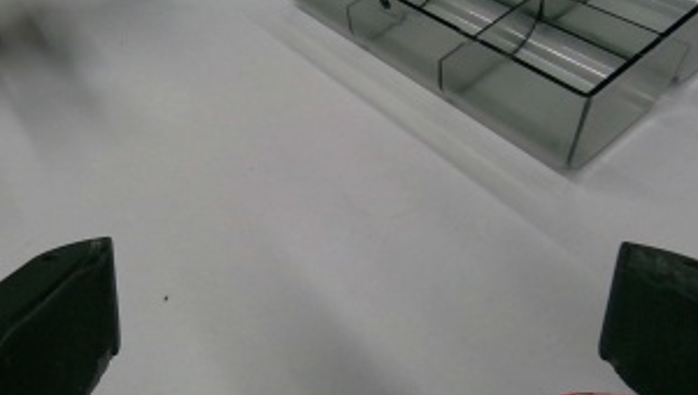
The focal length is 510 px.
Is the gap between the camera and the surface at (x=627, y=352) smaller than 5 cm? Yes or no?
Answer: No
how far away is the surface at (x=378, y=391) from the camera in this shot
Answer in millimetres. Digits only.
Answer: 158
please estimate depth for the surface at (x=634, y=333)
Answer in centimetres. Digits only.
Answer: 8.6
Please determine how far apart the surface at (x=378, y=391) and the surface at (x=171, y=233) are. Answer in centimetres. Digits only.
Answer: 10.8
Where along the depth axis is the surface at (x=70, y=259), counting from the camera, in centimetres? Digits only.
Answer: 7.0
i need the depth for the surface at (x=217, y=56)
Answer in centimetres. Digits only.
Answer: 27.1
